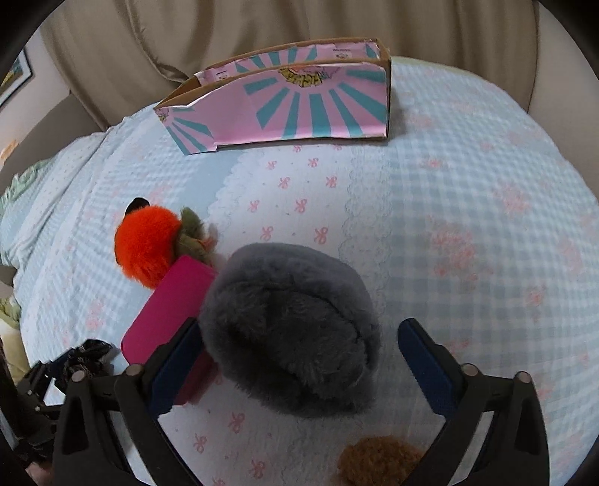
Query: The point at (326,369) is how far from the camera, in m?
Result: 0.08 meters
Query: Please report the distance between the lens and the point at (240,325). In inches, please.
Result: 3 inches
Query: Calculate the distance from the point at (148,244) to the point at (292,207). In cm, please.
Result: 13 centimeters
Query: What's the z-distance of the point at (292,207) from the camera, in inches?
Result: 8 inches
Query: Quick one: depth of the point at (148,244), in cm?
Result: 15 centimeters
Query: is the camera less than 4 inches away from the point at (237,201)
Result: no
